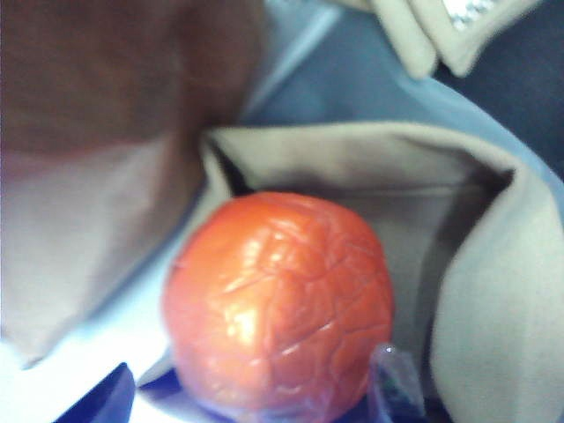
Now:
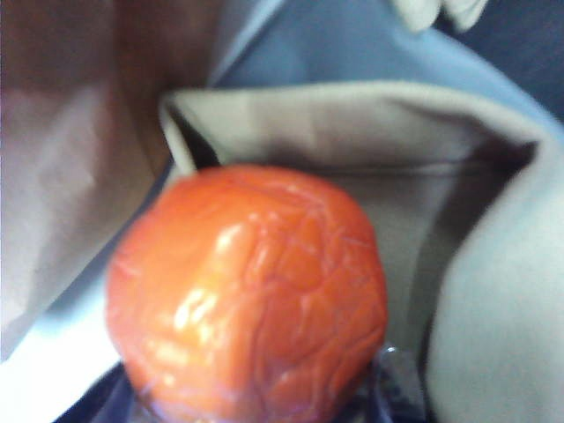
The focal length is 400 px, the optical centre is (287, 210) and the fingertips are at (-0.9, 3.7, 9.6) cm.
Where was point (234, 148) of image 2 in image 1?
[263, 174]
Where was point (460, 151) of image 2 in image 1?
[456, 176]
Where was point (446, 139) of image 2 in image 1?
[443, 167]
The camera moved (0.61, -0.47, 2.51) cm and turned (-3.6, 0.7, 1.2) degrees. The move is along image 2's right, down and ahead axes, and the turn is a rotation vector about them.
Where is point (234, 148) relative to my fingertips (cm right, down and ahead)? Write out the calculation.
Same point in image 1: (263, 174)
Lens distortion: small
Without the rotation = (263, 174) rotated by (3.6, -0.7, -1.2) degrees = (257, 149)
Shift in x = 257 - 234 = 23 px
Pixels from centre = 257 - 287 = -30 px
Depth = (focal length × move right - pixels from centre × move ahead) / shift = (400 × 0.61 - (-30) × 2.51) / 23 = (244 - (-75.3)) / 23 = 319.3 / 23 = 13.9 cm
Right of the camera = (x - centre x) × depth / focal length = (234 - 287) × 13.9 / 400 = -1.8 cm
Down from the camera = (y - centre y) × depth / focal length = (148 - 210) × 13.9 / 400 = -2.2 cm
From the fingertips = (right, down, depth) - fingertips = (-1.8, -2.2, 13.9) - (-0.9, 3.7, 9.6) = (-0.9, -5.9, 4.3) cm
If I closed now, would that point be between the fingertips? no
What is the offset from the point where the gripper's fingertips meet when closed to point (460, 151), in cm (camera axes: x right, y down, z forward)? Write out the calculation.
Same point in image 1: (456, 176)
Lens distortion: small
Without the rotation = (456, 176) rotated by (3.6, -0.7, -1.2) degrees = (451, 147)
Shift in x = 451 - 460 = -9 px, too small to triangulate
Estimated depth ≈ 12.4 cm
Right of the camera = (x - centre x) × depth / focal length = (460 - 287) × 12.4 / 400 = 5.4 cm
Down from the camera = (y - centre y) × depth / focal length = (151 - 210) × 12.4 / 400 = -1.8 cm
From the fingertips = (right, down, depth) - fingertips = (5.4, -1.8, 12.4) - (-0.9, 3.7, 9.6) = (6.3, -5.5, 2.8) cm
If I closed now, would that point be between the fingertips? no
